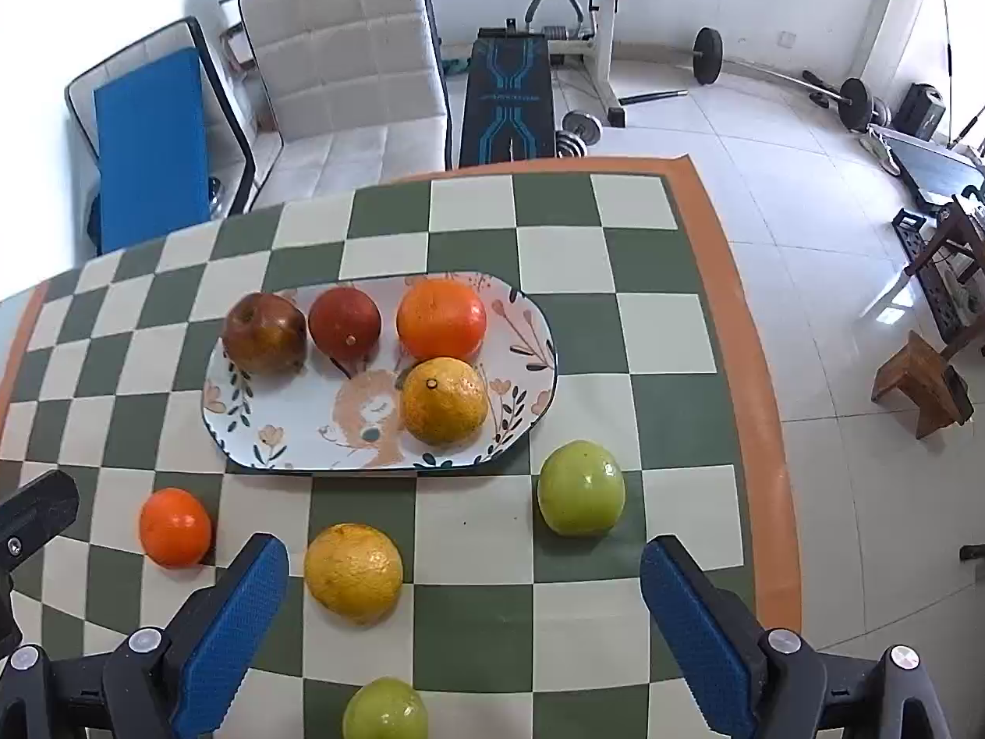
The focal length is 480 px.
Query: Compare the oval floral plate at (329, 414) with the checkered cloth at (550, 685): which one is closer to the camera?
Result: Of the two, the oval floral plate at (329, 414) and the checkered cloth at (550, 685), the one nearest the camera is the checkered cloth.
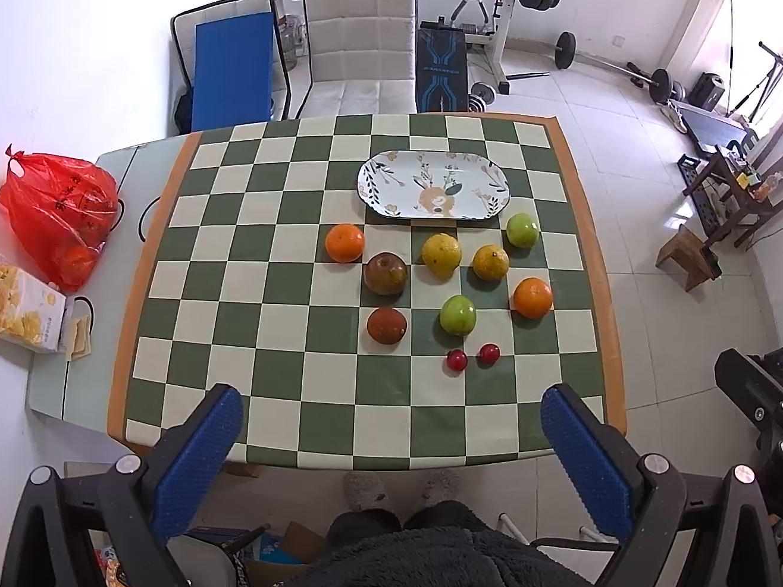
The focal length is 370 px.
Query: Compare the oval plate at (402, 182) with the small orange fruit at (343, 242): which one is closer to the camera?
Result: Of the two, the oval plate at (402, 182) and the small orange fruit at (343, 242), the one nearest the camera is the small orange fruit.
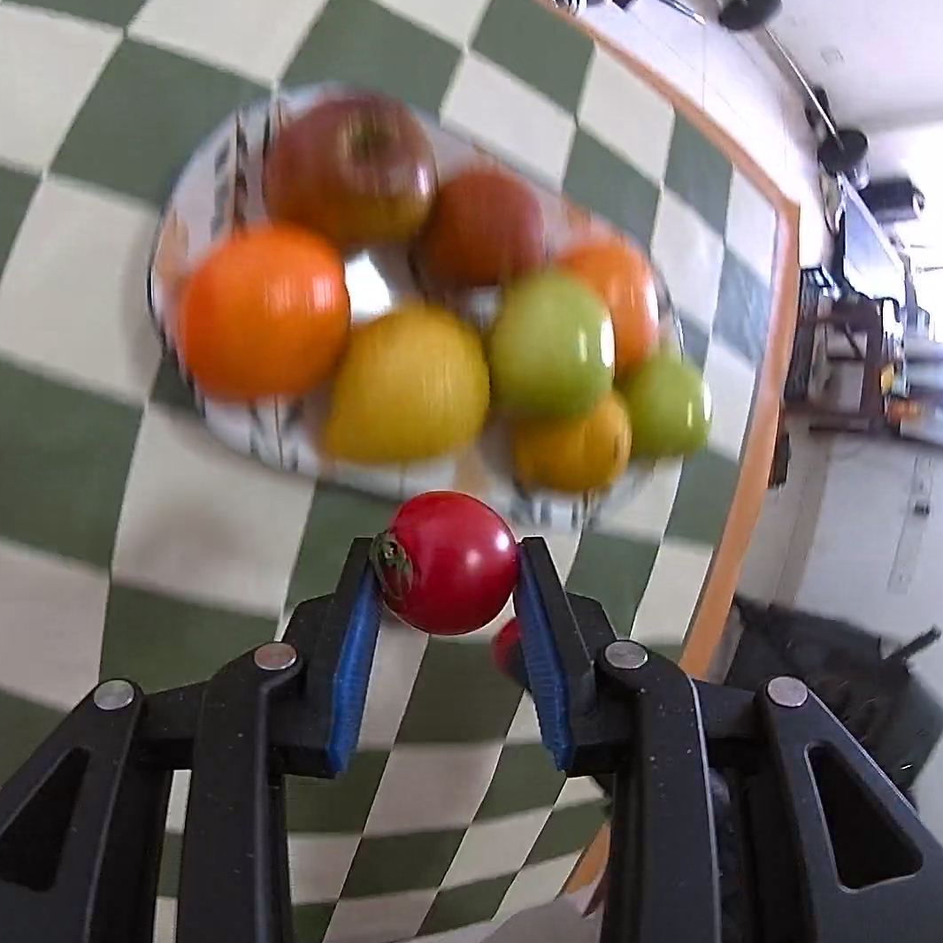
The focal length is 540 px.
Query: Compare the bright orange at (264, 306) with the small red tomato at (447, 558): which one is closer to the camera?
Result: Of the two, the bright orange at (264, 306) and the small red tomato at (447, 558), the one nearest the camera is the small red tomato.
